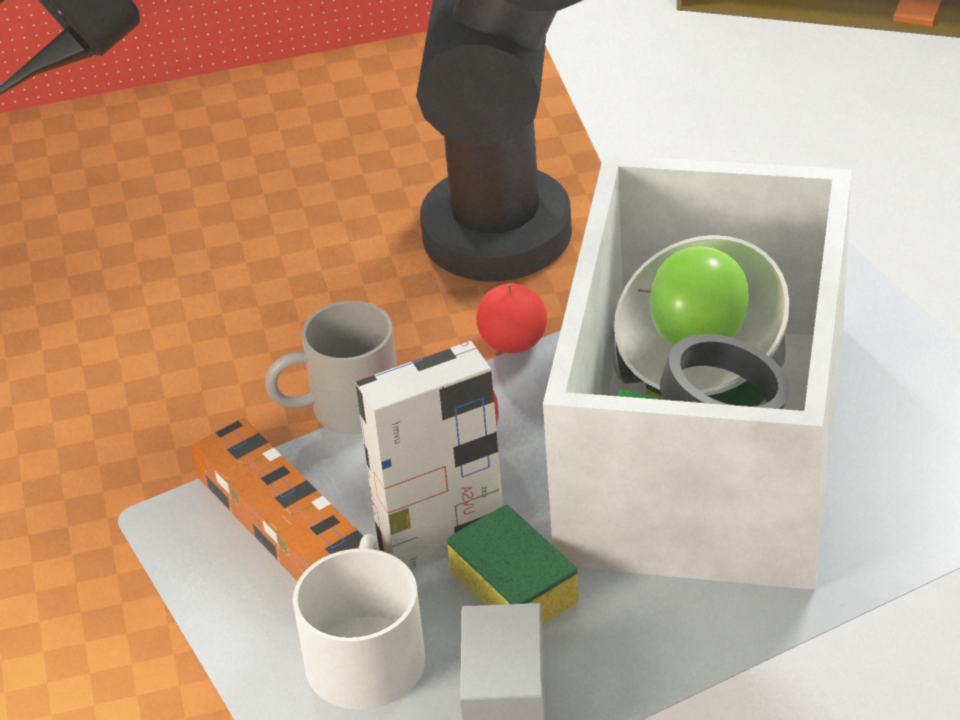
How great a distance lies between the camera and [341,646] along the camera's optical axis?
5.311 feet

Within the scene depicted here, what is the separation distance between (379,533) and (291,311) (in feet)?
1.024

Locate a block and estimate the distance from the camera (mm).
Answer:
(502,663), 1604 mm

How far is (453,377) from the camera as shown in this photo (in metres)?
1.664

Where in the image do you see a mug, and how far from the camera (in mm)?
[333,363], 1831 mm

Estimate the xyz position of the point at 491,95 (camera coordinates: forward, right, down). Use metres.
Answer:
(1.894, 0.010, -0.219)

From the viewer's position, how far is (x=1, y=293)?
2.052 m

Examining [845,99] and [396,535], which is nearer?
[396,535]

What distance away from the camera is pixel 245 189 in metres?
2.143

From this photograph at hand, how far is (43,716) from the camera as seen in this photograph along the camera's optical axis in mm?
1680

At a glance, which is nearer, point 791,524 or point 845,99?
point 791,524

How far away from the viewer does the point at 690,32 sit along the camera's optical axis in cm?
348.2

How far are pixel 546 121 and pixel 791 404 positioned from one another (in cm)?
46.0

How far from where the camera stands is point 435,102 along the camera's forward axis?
6.244 feet

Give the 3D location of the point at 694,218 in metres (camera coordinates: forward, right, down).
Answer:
(1.870, 0.176, -0.116)

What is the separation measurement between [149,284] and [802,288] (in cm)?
58.4

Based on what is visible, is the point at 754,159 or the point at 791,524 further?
the point at 754,159

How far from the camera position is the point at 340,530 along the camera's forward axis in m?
1.745

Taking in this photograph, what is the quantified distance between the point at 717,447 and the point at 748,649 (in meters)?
0.158
